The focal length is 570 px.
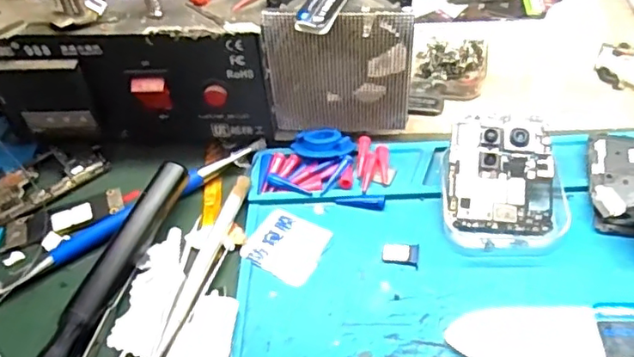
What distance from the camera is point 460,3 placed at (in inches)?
17.55

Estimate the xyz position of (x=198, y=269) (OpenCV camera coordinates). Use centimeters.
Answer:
(-6.1, 4.6, 29.5)

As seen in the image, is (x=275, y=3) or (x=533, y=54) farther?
(x=533, y=54)

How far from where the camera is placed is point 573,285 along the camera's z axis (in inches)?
10.84

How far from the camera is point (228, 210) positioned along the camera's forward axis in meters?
0.317

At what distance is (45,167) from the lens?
359 millimetres

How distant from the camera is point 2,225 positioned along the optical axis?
0.326 m

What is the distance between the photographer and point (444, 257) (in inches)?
11.48

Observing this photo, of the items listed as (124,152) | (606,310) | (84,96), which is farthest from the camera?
(124,152)

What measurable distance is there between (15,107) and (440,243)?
255mm

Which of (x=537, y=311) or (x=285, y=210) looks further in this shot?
(x=285, y=210)

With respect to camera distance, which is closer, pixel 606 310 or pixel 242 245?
pixel 606 310

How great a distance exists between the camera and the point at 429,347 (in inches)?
10.29

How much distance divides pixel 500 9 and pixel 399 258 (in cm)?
24.0

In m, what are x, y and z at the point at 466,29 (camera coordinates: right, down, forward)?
(0.109, -0.108, 0.415)

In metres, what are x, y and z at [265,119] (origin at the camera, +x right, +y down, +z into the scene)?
(-0.030, -0.035, 0.341)

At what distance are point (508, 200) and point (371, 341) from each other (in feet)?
0.342

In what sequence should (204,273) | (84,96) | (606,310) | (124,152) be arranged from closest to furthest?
(606,310), (204,273), (84,96), (124,152)

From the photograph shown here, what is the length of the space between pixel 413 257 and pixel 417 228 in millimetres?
20

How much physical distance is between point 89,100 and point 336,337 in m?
0.191

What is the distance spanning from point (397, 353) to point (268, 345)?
6.0cm

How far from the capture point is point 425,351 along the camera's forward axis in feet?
0.853

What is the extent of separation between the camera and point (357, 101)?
34.7 cm
